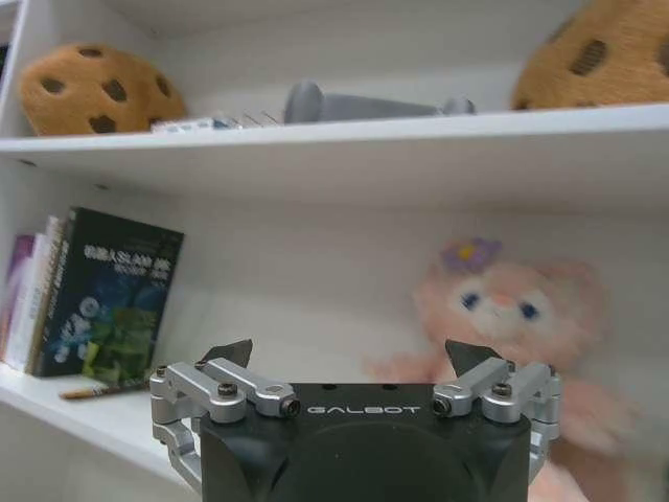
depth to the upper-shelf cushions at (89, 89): 65 centimeters
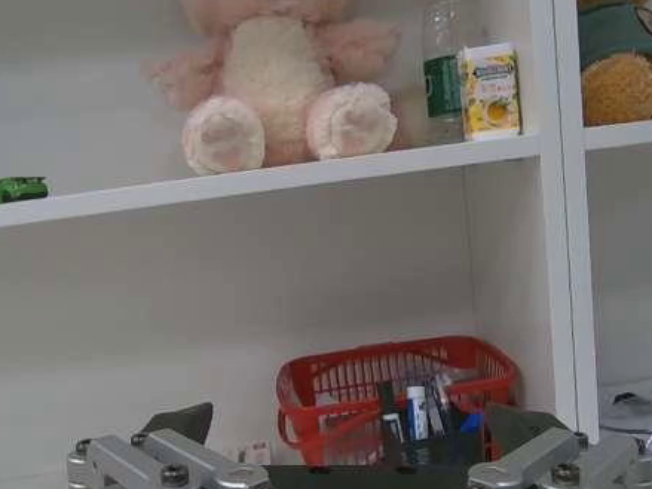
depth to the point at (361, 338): 74 centimeters
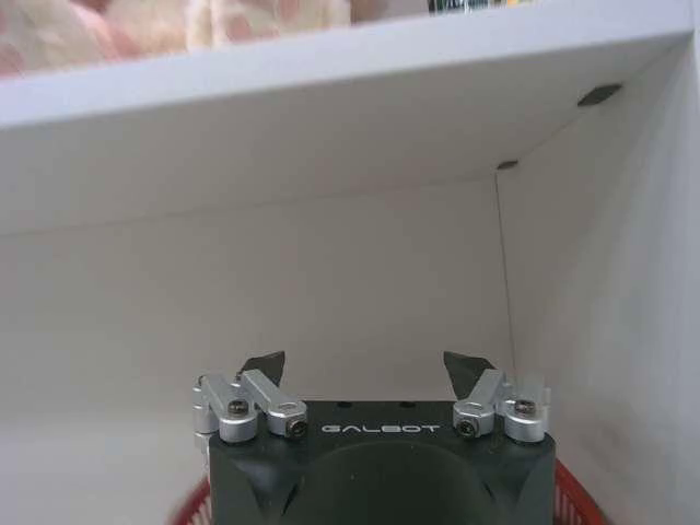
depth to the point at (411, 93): 16 centimeters
